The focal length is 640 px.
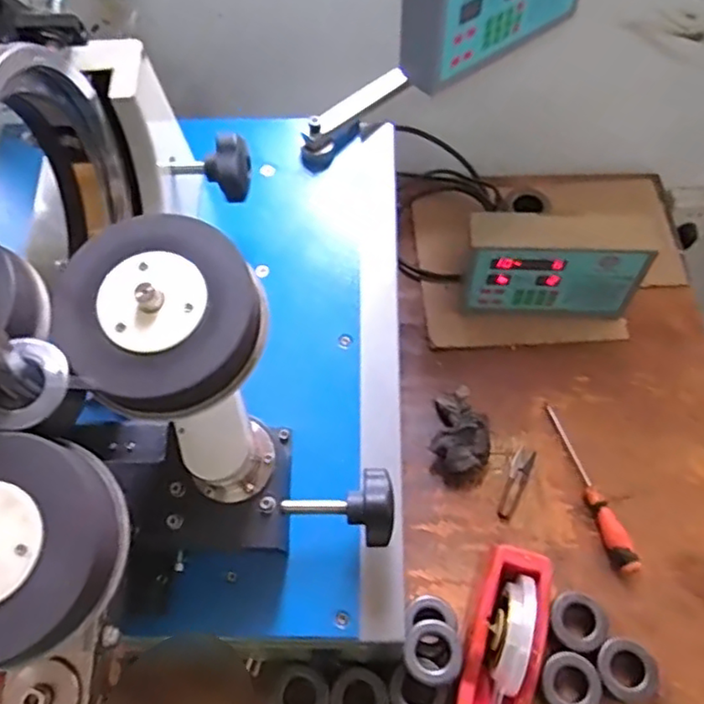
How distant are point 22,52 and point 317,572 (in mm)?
456

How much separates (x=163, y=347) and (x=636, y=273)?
0.618 meters

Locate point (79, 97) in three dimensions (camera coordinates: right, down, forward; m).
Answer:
(-0.215, -0.200, 0.503)

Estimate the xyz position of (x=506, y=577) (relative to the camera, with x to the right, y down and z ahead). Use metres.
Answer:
(0.166, 0.242, 0.687)

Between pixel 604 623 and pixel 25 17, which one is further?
pixel 604 623

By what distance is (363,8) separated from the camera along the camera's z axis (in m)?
0.801

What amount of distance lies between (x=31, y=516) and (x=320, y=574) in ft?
0.896

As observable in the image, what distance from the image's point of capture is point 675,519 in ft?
2.552

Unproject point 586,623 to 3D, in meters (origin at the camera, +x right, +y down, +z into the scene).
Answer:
(0.255, 0.295, 0.695)

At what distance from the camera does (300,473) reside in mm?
607

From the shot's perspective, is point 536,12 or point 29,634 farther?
point 536,12

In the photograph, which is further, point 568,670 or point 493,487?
point 493,487

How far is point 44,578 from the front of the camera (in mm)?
365

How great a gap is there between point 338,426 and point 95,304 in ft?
0.910

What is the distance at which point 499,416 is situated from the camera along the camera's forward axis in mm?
842

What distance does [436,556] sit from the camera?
0.760 meters

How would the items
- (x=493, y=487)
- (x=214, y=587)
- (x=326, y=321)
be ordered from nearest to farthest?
(x=214, y=587), (x=326, y=321), (x=493, y=487)

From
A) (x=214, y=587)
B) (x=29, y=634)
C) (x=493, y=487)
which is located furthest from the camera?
(x=493, y=487)

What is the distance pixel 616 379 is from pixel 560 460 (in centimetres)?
14.4

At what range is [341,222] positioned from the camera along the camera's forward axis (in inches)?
27.51

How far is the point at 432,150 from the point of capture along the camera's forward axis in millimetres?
1017

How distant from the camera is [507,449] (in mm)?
820

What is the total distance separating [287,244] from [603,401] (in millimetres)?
477
